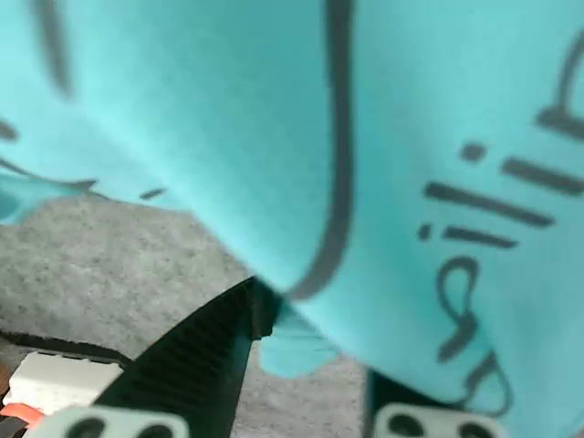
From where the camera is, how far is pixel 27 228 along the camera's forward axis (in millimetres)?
145

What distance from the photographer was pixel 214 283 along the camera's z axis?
143 mm

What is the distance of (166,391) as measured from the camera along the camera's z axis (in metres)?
0.084

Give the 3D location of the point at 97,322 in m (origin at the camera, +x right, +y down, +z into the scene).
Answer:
(-0.088, 0.044, 0.178)

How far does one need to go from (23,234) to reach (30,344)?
0.293 ft

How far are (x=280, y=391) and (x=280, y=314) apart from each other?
7.3 cm

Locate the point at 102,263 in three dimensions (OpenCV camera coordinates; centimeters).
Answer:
(-7.2, 1.6, 14.9)

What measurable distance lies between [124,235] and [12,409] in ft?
0.498

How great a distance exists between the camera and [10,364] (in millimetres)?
225

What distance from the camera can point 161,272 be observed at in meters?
0.146

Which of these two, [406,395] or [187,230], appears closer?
[406,395]

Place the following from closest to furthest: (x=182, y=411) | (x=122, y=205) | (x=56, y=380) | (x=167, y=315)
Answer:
(x=182, y=411), (x=122, y=205), (x=167, y=315), (x=56, y=380)

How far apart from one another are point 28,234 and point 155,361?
9.0 cm

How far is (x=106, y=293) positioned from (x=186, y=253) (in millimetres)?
49

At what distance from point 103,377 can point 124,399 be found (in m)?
0.133

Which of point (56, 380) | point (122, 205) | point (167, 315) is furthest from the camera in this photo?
point (56, 380)

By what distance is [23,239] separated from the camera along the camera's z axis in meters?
0.150

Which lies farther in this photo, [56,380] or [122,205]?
[56,380]

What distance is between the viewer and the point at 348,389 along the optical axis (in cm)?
17.0

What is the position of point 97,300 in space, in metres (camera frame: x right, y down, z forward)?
(-0.082, 0.033, 0.167)

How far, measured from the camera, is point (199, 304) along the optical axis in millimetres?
153

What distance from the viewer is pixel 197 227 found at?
12.7cm

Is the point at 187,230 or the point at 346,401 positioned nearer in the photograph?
the point at 187,230
